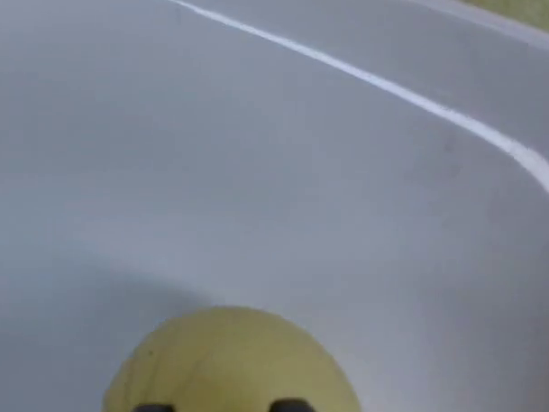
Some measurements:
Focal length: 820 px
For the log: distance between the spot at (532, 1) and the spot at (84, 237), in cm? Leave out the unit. 11.5
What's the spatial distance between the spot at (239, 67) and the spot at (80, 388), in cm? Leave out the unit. 8.4
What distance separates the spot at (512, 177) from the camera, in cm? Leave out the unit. 16.8
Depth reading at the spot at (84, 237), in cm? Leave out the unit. 19.6
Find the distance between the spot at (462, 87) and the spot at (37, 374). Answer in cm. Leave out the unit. 11.4
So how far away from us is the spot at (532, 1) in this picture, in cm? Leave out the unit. 19.1
